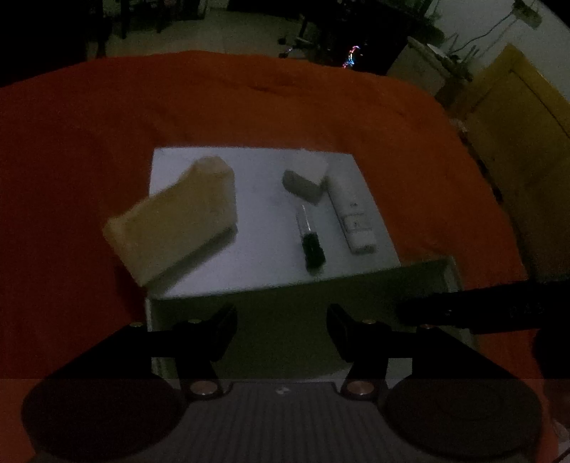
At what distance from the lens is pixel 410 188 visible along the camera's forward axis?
1.618 feet

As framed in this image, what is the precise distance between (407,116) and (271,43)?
149.1 centimetres

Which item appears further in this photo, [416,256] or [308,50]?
[308,50]

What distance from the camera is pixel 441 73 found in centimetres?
78.0

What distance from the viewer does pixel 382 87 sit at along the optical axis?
0.693 m

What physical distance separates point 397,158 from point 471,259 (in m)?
0.278

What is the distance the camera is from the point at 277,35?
65.23 inches

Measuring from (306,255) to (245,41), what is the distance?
1.894 m

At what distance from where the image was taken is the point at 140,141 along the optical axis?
359 millimetres

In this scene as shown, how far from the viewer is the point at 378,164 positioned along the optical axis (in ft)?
1.621

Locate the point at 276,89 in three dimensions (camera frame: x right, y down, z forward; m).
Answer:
(-0.021, -0.347, 0.520)

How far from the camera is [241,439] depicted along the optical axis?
40 mm

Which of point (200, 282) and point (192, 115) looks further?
point (192, 115)

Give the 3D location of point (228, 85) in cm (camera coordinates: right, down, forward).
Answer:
(-12.3, -34.0, 48.4)

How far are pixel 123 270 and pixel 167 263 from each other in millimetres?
82

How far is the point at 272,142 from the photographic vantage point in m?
0.434

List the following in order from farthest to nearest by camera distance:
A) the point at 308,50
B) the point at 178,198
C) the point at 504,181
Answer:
the point at 308,50 → the point at 504,181 → the point at 178,198

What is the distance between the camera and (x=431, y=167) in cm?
56.4

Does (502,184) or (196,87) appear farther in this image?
(502,184)

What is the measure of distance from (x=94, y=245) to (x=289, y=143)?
1.157 ft

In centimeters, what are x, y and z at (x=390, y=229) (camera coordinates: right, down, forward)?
(17.7, -2.5, 42.2)

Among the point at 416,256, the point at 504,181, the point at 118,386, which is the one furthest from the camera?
the point at 504,181

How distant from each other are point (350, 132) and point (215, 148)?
29.9 centimetres
